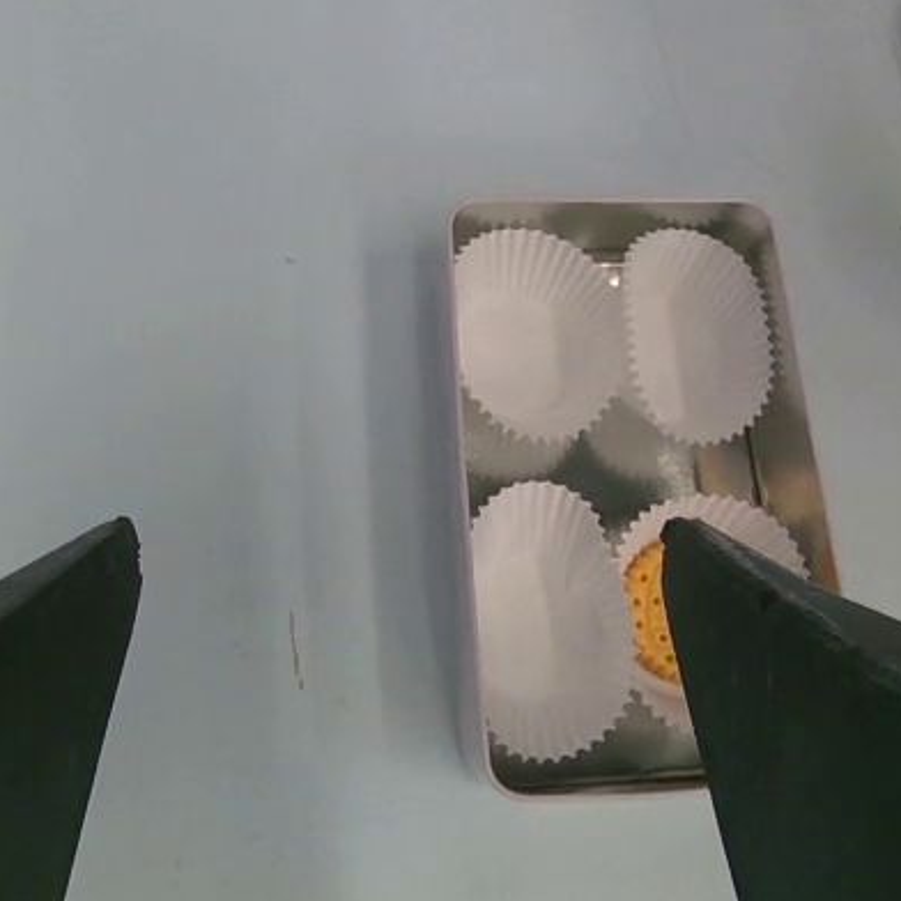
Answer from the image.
Shifting the gripper to the camera's right: is that moving closer to the dotted yellow cookie?
Answer:
yes
Measuring the dotted yellow cookie's sideways offset from the gripper along the camera's left-to-right axis, is it positive or negative?
Answer:
positive
